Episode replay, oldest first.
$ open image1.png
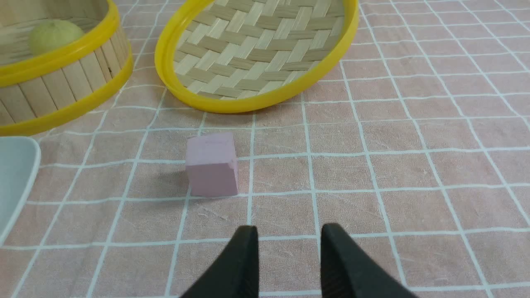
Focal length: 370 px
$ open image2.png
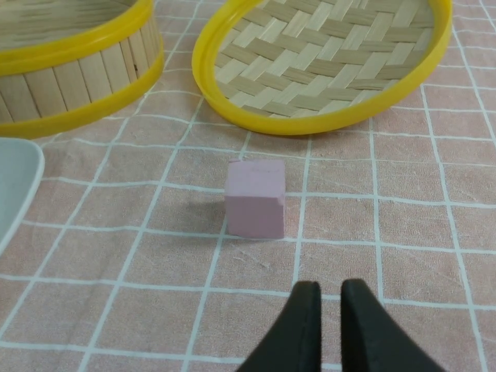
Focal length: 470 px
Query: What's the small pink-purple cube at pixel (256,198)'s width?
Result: 3.4 cm
